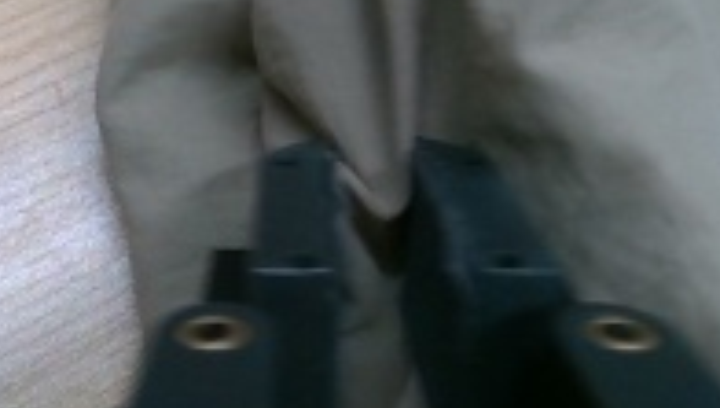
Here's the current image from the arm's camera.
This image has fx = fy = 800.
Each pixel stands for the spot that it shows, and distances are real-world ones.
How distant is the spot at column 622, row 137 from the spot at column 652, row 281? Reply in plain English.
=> I'd say 0.017 m.
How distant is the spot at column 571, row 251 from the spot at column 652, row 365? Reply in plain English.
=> I'd say 0.030 m.
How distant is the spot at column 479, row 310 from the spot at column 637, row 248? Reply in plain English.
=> I'd say 0.028 m.
